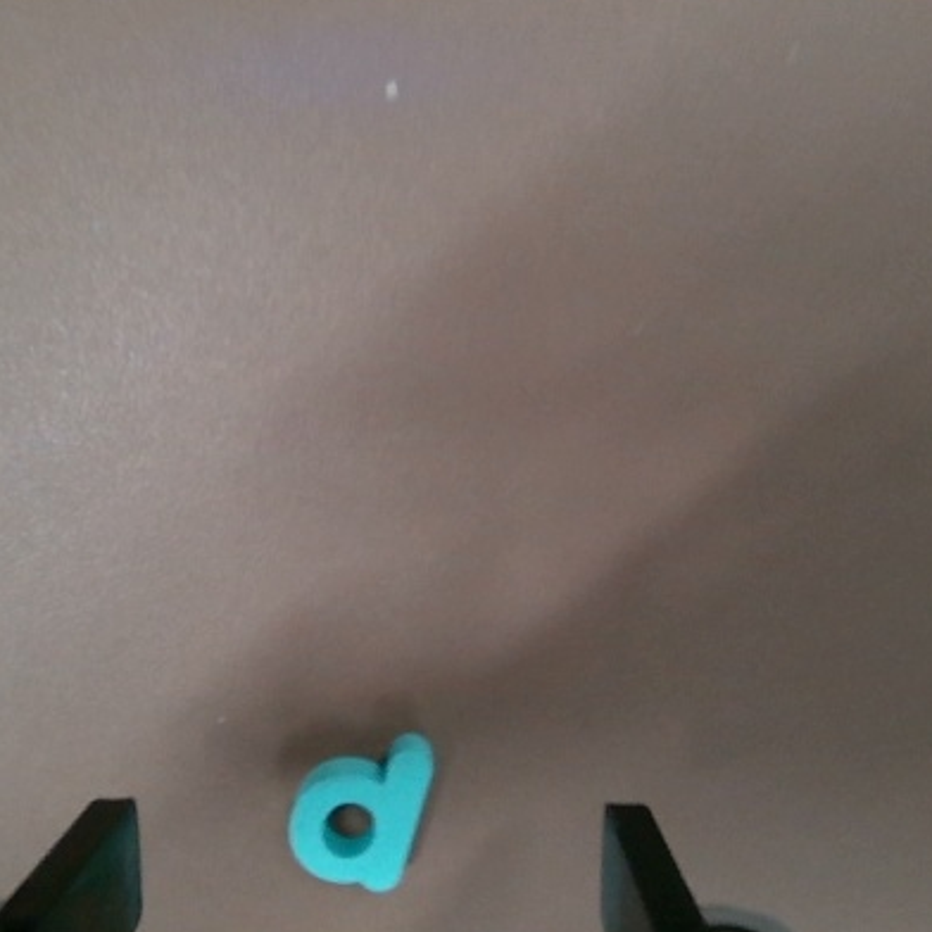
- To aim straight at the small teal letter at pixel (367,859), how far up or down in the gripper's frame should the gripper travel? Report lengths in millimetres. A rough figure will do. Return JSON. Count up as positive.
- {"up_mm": -14}
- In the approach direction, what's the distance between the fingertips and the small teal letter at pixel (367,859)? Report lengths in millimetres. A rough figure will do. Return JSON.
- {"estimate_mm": 18}
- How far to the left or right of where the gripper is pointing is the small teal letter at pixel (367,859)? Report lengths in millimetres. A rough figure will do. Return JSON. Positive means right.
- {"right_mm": -3}
